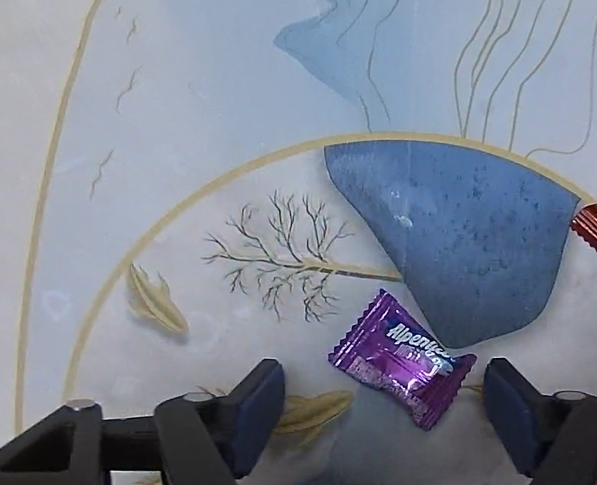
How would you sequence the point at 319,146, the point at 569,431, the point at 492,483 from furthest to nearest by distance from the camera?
1. the point at 319,146
2. the point at 492,483
3. the point at 569,431

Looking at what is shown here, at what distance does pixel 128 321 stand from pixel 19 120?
0.352 feet

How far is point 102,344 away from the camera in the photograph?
0.19 metres

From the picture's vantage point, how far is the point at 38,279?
0.646ft

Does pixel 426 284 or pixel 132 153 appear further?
pixel 132 153

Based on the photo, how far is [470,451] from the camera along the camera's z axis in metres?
0.16

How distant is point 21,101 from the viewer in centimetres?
21.6

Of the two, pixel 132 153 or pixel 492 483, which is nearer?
pixel 492 483

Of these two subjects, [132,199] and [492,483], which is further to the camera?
[132,199]

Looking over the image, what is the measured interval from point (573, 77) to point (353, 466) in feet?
0.55

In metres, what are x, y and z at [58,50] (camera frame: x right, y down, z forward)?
(-0.113, -0.087, 0.218)

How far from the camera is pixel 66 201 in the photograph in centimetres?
20.1

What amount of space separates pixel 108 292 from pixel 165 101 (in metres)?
0.08

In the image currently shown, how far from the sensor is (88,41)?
0.710ft

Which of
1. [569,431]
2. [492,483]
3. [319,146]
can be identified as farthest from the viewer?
[319,146]

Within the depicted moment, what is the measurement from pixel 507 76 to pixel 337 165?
75mm

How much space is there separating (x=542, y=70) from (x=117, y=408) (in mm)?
206

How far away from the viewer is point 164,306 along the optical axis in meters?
0.19

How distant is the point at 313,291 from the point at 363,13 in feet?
0.37

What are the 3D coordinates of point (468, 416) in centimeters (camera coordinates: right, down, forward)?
(5.5, 5.8, 16.5)

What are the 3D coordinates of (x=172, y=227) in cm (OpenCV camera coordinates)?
(-4.6, -0.5, 19.3)

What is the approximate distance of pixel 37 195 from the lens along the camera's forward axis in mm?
204

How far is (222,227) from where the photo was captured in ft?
0.62
